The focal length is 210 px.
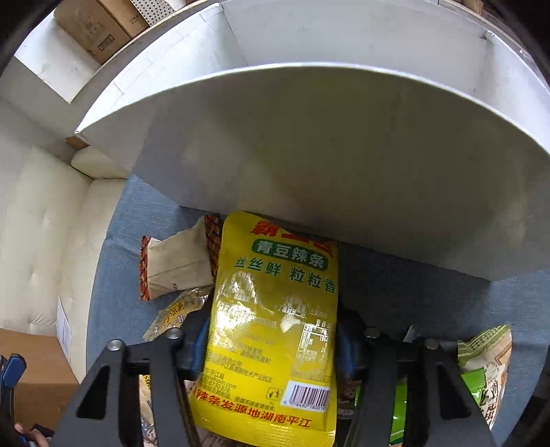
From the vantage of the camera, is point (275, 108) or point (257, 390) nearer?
point (275, 108)

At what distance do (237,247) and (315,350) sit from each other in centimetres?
6.2

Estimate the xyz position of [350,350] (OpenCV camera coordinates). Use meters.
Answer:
(0.031, 0.044, 0.070)

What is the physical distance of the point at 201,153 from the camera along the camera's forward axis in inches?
2.67

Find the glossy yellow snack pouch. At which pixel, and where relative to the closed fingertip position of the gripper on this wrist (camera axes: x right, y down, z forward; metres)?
(275, 309), offset (0.001, -0.006, -0.042)

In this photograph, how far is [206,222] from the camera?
0.505ft

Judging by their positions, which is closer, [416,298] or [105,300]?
[416,298]

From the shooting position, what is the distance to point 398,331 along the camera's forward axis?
104mm

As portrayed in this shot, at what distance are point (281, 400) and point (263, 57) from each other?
303mm

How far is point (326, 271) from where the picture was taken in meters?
0.10

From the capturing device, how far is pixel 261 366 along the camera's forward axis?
74mm

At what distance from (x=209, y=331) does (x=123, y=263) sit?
0.16 meters

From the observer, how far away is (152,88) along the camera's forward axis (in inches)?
4.50

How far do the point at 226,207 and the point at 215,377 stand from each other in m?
0.10

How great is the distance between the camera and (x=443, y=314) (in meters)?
0.10

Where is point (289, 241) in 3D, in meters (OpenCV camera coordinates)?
(0.009, 0.002, 0.106)

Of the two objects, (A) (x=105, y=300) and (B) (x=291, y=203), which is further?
(A) (x=105, y=300)

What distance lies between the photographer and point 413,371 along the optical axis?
0.187 ft
